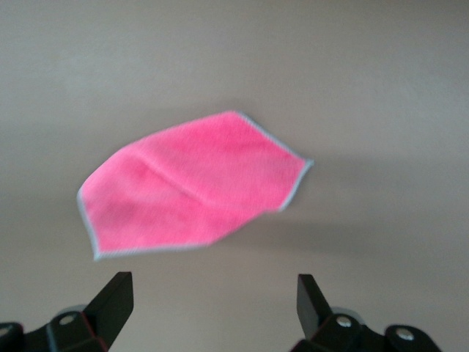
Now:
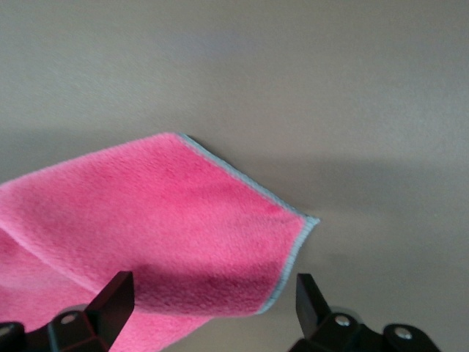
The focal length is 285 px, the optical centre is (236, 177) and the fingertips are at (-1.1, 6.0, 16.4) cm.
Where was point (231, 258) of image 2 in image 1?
[266, 180]
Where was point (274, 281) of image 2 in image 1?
[289, 192]
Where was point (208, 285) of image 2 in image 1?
[254, 193]
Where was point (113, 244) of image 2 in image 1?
[202, 171]
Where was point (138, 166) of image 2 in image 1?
[213, 129]
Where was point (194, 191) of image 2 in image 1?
[244, 144]
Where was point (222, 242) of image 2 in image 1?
[260, 171]
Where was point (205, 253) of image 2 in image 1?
[252, 177]
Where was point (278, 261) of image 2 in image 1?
[290, 182]
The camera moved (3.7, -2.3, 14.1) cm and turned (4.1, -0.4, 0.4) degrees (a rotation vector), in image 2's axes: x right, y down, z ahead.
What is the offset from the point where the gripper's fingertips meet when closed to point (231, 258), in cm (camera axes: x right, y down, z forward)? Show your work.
In image 1: (266, 180)
Lens distortion: small
Without the rotation = (266, 180) rotated by (-4.1, 0.4, -0.4) degrees = (268, 200)
Parallax in y = 200 − 258 = -58 px
Pixels from centre = 200 − 177 = 23 px
Depth = (focal length × move down − pixels from centre × move ahead) / parallax = (285 × (-2.3) − 23 × 14.1) / (-58) = (-655.5 − 324.3) / (-58) = -979.8 / (-58) = 16.9 cm
Right of the camera = (x − centre x) × depth / focal length = (231 − 236) × 16.9 / 285 = -0.3 cm
Down from the camera = (y − centre y) × depth / focal length = (258 − 177) × 16.9 / 285 = 4.8 cm
From the fingertips = (right, down, depth) − fingertips = (-0.3, 4.8, 16.9) − (-1.1, 6.0, 16.4) = (0.8, -1.2, 0.5) cm
Between the fingers? maybe
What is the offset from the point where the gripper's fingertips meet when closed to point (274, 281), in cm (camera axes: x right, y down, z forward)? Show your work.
In image 1: (289, 192)
Lens distortion: small
Without the rotation = (289, 192) rotated by (-4.1, 0.4, -0.4) degrees = (292, 212)
Parallax in y = 212 − 281 = -69 px
Pixels from centre = 212 − 177 = 35 px
Depth = (focal length × move down − pixels from centre × move ahead) / parallax = (285 × (-2.3) − 35 × 14.1) / (-69) = (-655.5 − 493.5) / (-69) = -1149 / (-69) = 16.7 cm
Right of the camera = (x − centre x) × depth / focal length = (274 − 236) × 16.7 / 285 = 2.2 cm
Down from the camera = (y − centre y) × depth / focal length = (281 − 177) × 16.7 / 285 = 6.1 cm
From the fingertips = (right, down, depth) − fingertips = (2.2, 6.1, 16.7) − (-1.1, 6.0, 16.4) = (3.3, 0.1, 0.3) cm
Between the fingers? maybe
